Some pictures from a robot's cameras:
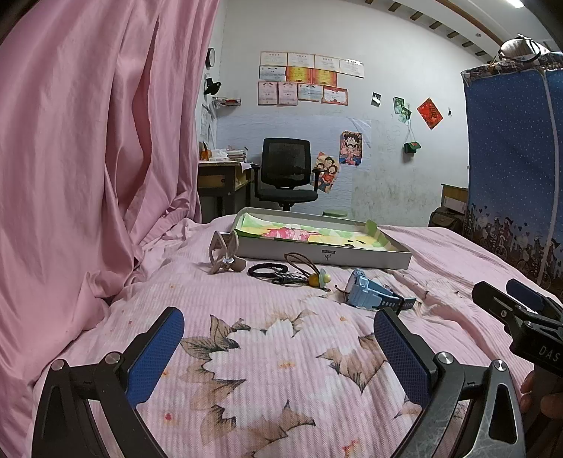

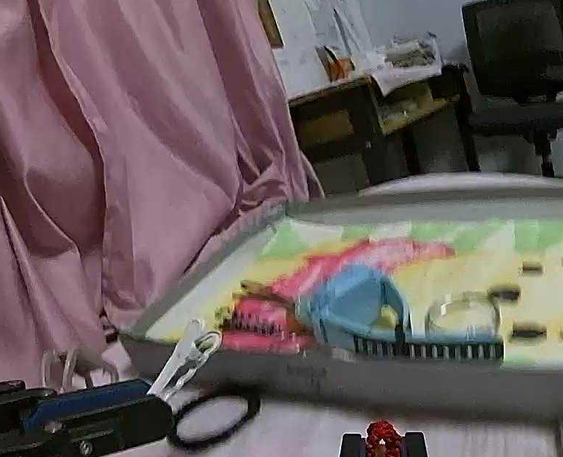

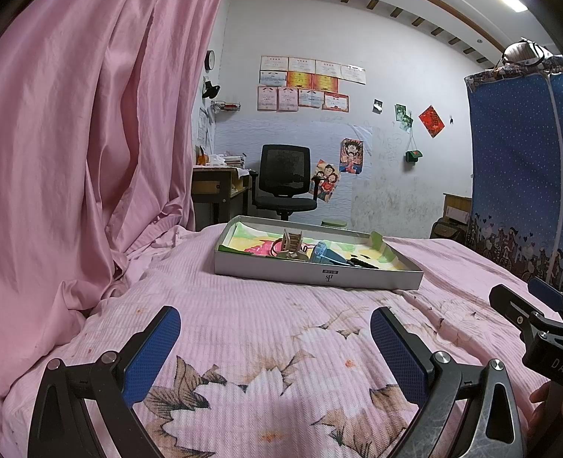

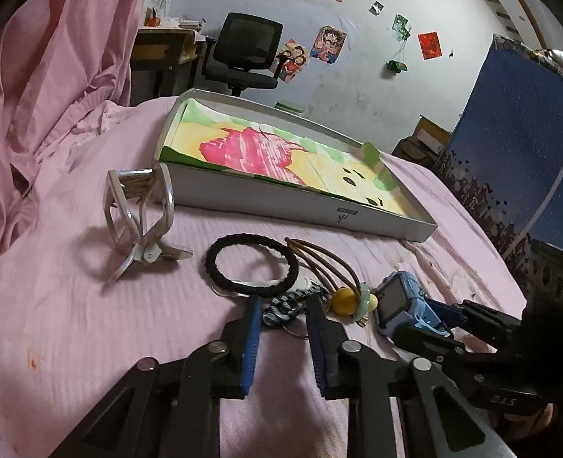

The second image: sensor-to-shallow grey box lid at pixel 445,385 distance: 17 centimeters
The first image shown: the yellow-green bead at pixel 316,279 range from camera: 29 centimeters
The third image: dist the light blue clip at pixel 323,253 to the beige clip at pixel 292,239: 5 centimeters
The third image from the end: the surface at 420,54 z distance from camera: 162 centimeters
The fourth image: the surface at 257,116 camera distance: 36 centimeters
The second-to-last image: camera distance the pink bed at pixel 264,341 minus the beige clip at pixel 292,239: -20 centimeters
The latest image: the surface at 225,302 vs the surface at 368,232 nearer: the surface at 225,302
